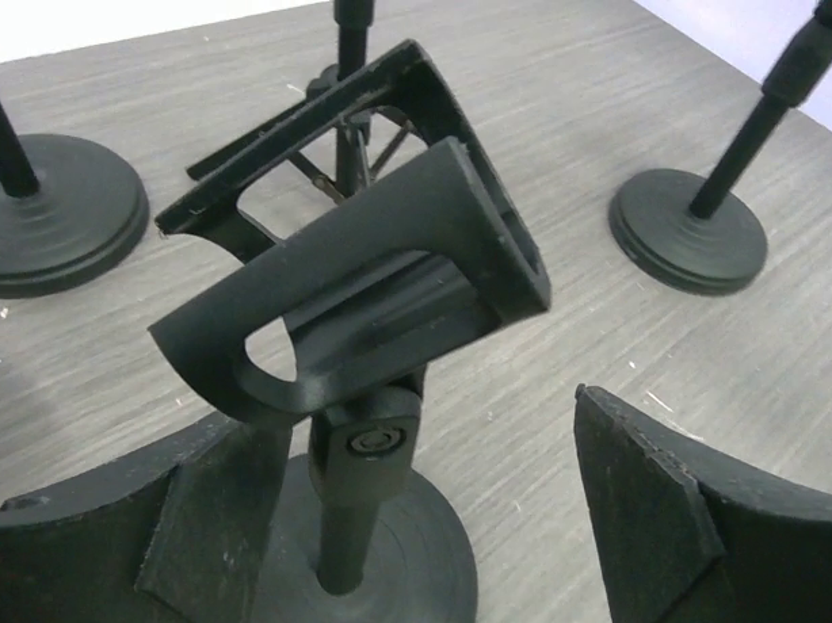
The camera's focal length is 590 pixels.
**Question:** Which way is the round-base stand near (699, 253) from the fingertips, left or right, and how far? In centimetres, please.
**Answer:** 16.8 centimetres right

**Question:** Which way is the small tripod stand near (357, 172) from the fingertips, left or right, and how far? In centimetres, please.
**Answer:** 4.6 centimetres left

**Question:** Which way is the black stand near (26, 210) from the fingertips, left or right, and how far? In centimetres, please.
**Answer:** 21.1 centimetres left

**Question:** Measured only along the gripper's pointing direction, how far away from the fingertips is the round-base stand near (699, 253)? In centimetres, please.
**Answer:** roughly 19.5 centimetres

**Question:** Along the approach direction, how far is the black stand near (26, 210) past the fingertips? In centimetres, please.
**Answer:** roughly 15.5 centimetres

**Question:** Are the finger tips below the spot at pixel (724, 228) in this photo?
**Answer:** yes

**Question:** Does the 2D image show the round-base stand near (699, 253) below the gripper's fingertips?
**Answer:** no

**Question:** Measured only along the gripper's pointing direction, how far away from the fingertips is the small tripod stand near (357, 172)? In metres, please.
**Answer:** roughly 0.196 metres

